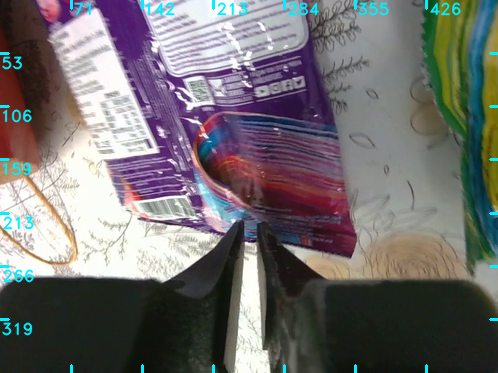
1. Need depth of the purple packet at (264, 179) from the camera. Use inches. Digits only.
5.0
